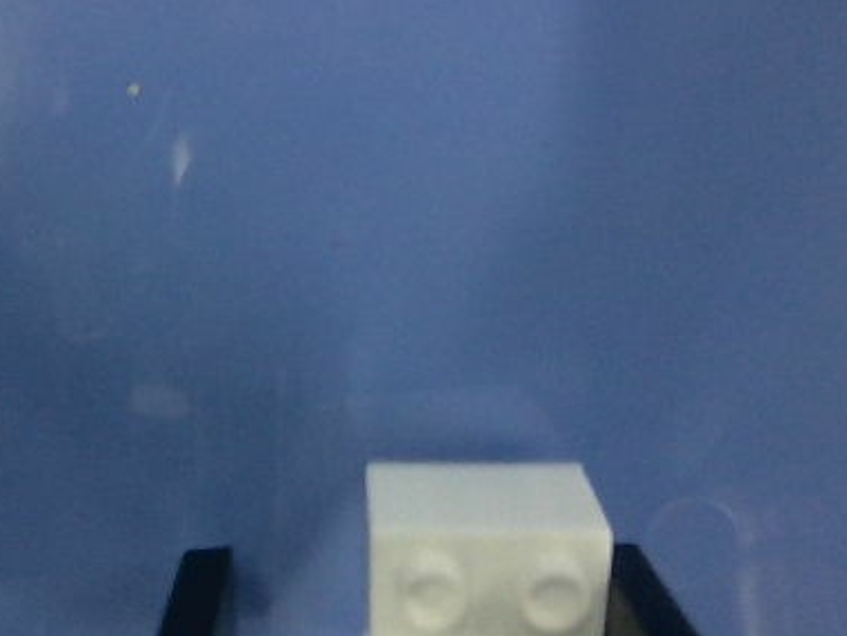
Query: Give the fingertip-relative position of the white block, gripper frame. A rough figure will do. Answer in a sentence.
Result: From the current fingertip position, the white block is reached by moving 9 mm to the right, 18 mm up and 23 mm back.
